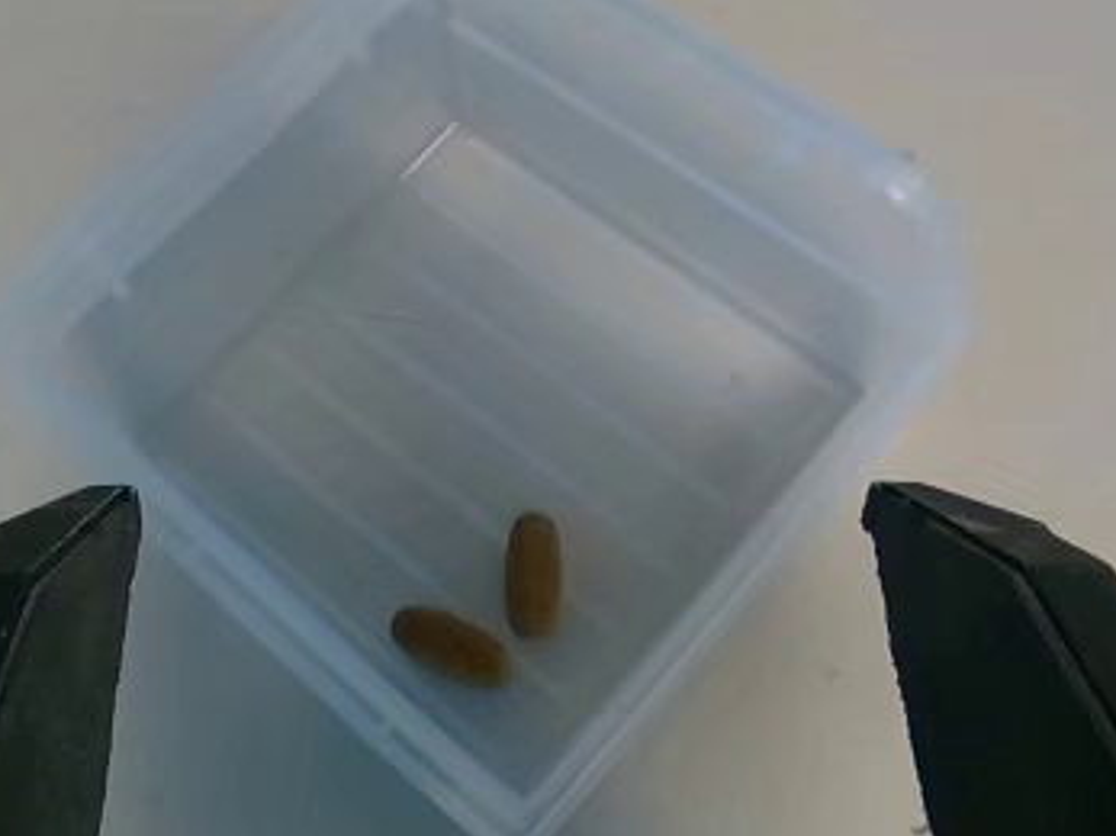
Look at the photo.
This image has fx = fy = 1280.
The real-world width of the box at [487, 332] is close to 0.111 meters.
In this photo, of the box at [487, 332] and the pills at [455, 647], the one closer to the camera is the pills.
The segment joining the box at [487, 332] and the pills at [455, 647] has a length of 0.055 meters.
